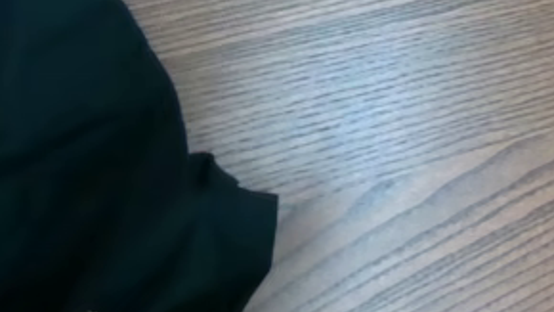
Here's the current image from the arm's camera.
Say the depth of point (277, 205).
About 0.322 m
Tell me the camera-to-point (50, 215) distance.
About 0.316 m
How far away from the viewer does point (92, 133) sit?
About 0.319 m
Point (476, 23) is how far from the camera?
About 0.338 m
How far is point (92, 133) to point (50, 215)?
About 0.042 m
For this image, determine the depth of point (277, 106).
About 0.334 m
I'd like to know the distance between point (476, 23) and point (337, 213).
About 0.133 m
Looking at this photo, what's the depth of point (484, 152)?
About 0.338 m
